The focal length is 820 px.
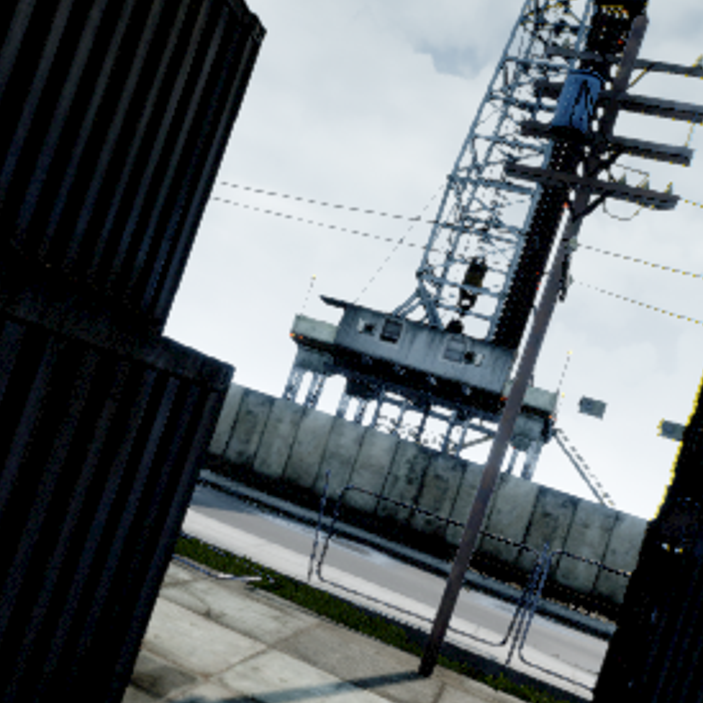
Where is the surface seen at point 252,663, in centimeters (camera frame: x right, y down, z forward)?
(-116, 361, 926)

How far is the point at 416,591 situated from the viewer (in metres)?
20.3

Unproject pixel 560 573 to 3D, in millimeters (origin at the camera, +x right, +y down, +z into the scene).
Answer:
(6620, 7213, 27102)

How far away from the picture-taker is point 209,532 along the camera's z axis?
16.9m

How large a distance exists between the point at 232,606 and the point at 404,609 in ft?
15.1

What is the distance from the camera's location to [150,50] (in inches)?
235

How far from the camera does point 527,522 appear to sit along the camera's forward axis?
27.6 meters

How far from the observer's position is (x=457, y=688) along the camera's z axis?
11.5 meters

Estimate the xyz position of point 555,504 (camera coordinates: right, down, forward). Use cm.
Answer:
(653, 504, 2753)

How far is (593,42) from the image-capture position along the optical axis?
42.1 meters

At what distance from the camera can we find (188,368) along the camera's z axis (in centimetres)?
466

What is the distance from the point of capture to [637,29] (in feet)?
41.1

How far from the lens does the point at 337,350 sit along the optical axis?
3421 cm

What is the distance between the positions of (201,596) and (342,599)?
4.23m
